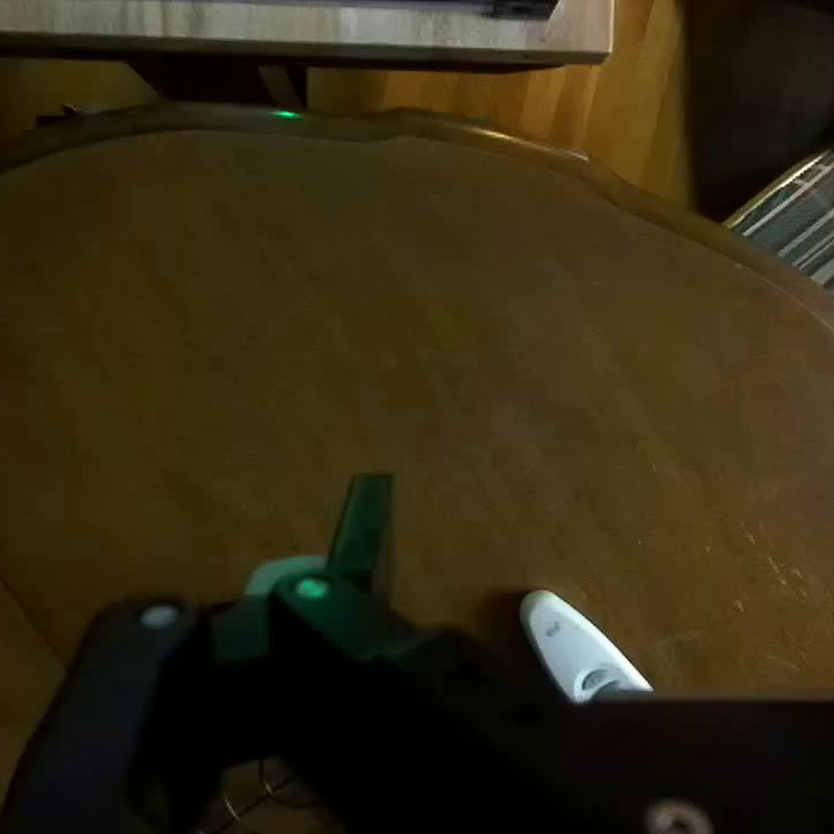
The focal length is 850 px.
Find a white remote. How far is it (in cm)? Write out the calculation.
Pixel: (589, 667)
Edges: (551, 677), (601, 631)
Size in pixels = √((601 - 551)² + (677 - 631)²) = 68 px
Physical size ≈ 4.4 cm
Depth = focal length × physical size / size in pixels = 850 × 4.4 / 68 = 55.0 cm
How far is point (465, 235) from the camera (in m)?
0.546
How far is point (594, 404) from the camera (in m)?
0.565
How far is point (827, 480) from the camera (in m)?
0.583
